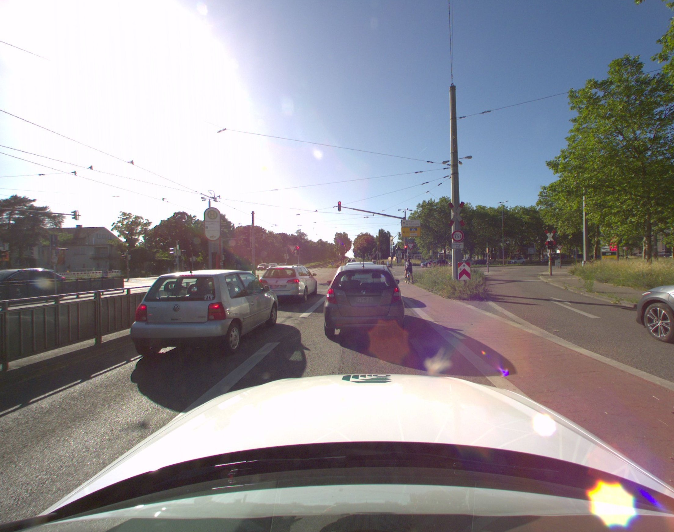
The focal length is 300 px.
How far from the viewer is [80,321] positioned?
18.7ft

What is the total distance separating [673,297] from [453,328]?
3945 mm

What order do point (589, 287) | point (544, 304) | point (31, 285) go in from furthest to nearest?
point (31, 285) → point (589, 287) → point (544, 304)

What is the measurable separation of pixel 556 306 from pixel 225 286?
33.6ft

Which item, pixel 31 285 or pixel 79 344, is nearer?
pixel 79 344

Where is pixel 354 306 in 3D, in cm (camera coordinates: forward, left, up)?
(581, -38, -78)

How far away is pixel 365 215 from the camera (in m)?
24.5

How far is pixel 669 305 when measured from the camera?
4.93 m

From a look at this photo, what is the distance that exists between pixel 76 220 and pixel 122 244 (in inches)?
1786

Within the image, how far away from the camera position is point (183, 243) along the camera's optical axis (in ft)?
223

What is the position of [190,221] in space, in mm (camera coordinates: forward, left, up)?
(70459, 32859, 10139)

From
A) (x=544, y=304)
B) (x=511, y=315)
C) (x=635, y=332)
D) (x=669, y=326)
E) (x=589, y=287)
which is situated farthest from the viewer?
(x=589, y=287)

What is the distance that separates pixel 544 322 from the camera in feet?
22.9

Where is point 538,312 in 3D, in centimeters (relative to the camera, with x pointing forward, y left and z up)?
(833, -603, -137)

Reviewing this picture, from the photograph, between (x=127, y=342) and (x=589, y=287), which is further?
(x=589, y=287)

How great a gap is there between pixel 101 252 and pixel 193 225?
753 inches

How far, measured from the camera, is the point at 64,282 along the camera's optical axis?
1550cm

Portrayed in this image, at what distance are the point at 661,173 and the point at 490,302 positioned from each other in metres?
18.5

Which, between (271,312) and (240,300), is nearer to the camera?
(240,300)

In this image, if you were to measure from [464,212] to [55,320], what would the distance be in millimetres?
82528

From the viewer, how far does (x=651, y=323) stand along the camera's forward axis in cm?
539

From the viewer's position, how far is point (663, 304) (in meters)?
5.20

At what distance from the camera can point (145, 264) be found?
61.8m
